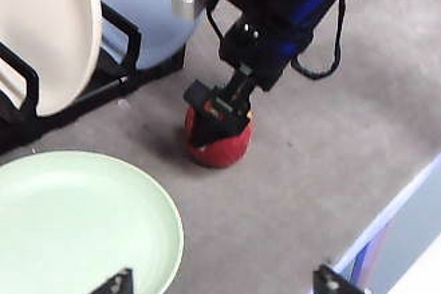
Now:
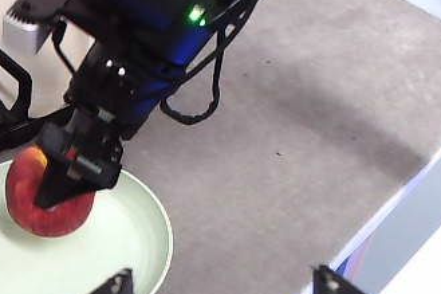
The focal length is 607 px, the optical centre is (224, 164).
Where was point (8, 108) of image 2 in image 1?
[17, 106]
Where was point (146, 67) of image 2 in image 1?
moved
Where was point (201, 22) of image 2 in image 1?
moved
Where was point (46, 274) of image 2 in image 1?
[57, 273]
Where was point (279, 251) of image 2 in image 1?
[292, 244]
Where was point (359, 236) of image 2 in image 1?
[374, 227]
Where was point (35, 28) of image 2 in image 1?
moved
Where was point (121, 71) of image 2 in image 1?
moved
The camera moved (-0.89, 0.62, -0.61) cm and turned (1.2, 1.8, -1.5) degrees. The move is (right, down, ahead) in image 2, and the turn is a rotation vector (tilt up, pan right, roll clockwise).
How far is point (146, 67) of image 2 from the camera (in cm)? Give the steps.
Match in image 1: it moved, so can't triangulate
Depth: about 39.5 cm
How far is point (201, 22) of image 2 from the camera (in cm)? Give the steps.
Match in image 1: it moved, so can't triangulate
Depth: about 37.3 cm
